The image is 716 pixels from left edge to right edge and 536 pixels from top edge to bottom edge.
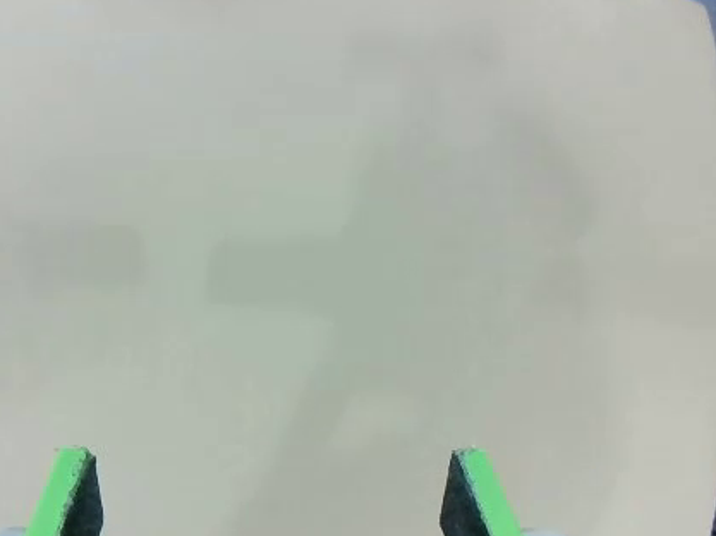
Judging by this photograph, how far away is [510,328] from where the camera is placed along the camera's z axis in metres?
0.345

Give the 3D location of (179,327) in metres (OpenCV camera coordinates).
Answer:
(-0.090, 0.030, 0.303)

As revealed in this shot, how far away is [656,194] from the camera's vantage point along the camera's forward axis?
14.98 inches

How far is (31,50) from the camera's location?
12.20 inches

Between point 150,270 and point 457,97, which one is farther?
point 457,97

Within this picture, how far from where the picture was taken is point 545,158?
35.9cm

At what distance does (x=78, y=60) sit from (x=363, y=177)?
0.174 m

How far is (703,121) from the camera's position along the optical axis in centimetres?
40.0

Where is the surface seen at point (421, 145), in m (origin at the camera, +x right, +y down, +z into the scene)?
(0.036, -0.068, 0.341)

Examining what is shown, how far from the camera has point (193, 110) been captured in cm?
32.0

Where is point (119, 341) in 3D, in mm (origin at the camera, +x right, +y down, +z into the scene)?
(-120, 37, 296)

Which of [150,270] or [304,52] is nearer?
[150,270]

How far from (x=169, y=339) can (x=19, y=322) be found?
0.081 metres

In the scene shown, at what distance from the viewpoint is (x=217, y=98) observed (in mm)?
323

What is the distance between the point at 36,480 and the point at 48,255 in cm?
11.9

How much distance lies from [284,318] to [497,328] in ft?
0.391

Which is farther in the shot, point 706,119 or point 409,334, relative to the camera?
point 706,119

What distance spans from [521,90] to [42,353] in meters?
0.310

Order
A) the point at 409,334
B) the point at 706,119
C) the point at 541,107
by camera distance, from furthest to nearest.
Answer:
1. the point at 706,119
2. the point at 541,107
3. the point at 409,334

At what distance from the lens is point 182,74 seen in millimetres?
322

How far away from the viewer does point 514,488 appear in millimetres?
339

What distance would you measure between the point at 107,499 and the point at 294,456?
0.100m

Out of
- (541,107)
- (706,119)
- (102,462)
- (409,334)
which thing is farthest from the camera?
(706,119)
